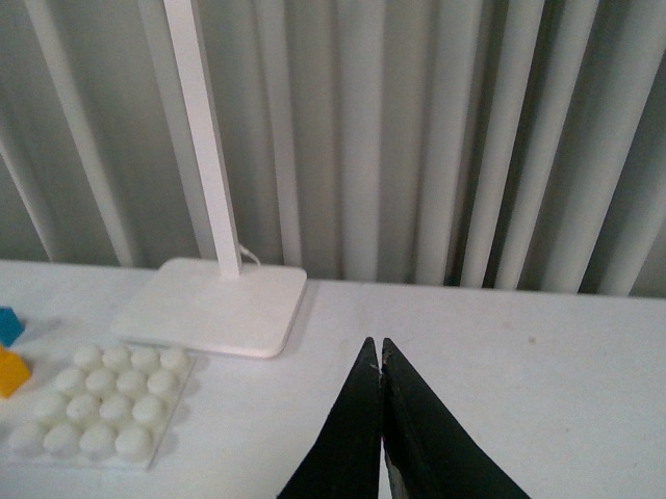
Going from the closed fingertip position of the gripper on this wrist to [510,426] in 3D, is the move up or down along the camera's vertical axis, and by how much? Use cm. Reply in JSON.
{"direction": "down", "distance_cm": 14.3}

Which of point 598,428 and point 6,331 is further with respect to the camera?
point 6,331

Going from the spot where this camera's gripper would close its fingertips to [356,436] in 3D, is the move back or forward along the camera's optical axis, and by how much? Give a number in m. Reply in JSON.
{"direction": "back", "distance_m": 0.033}

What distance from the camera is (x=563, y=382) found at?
44.3 centimetres

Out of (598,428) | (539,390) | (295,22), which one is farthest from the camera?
(295,22)

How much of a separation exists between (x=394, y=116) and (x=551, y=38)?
18.6 cm

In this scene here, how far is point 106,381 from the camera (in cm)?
41.8

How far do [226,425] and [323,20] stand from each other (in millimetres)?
461

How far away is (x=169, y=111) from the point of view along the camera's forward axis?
54.7cm

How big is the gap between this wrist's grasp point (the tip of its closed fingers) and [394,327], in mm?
431

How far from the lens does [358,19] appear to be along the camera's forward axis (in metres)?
0.464

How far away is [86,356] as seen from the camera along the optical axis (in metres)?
0.446

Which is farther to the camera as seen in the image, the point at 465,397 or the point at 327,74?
the point at 327,74

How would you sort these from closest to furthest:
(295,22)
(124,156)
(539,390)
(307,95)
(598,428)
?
(598,428), (539,390), (295,22), (307,95), (124,156)

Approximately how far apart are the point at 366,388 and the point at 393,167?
0.514m

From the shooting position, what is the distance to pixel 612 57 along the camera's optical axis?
1.427 feet

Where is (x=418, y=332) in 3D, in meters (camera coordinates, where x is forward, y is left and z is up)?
(0.514, -0.106, -0.096)

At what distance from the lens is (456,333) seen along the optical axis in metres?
0.513

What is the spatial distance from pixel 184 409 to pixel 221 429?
0.158 feet

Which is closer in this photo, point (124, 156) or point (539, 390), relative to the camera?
point (539, 390)

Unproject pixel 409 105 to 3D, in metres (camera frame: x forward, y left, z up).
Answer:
(0.521, -0.096, 0.188)

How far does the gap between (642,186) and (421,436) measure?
0.572 meters

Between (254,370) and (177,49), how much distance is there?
0.346 meters

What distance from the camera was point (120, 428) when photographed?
38.4 cm

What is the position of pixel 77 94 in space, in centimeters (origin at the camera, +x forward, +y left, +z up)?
(54.1, 33.8, 21.2)

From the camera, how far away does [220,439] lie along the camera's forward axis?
387 millimetres

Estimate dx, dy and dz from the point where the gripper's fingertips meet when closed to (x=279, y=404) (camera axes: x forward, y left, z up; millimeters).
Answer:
(319, 63, -130)
